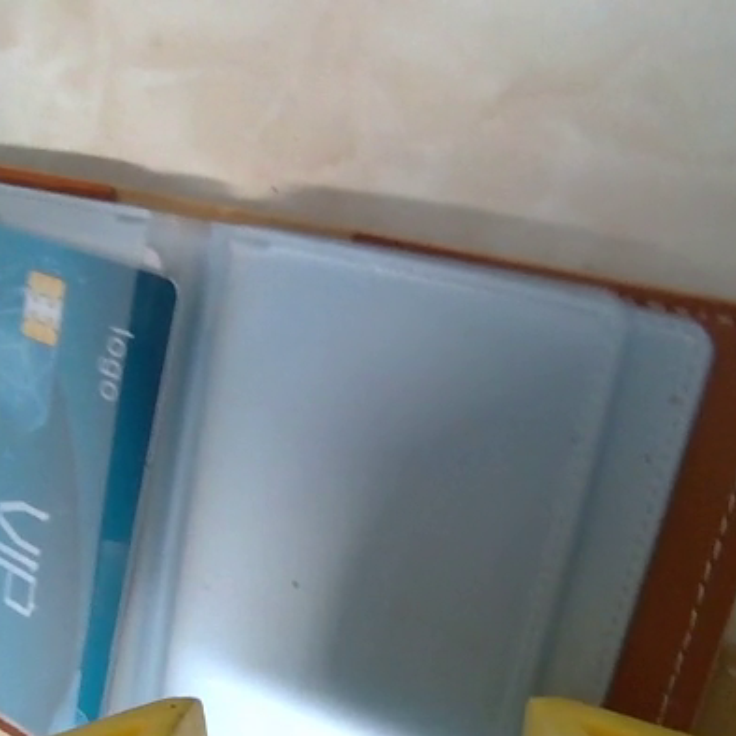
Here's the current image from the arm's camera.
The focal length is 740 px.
If each half of the frame held a separate inventory, which half's inventory, right or left, would contain the blue credit card located at (51,331)?
left
Would a small rightward step of the gripper, as seen by the wrist camera, shrink its side-to-side gap to the blue credit card located at (51,331)?
no
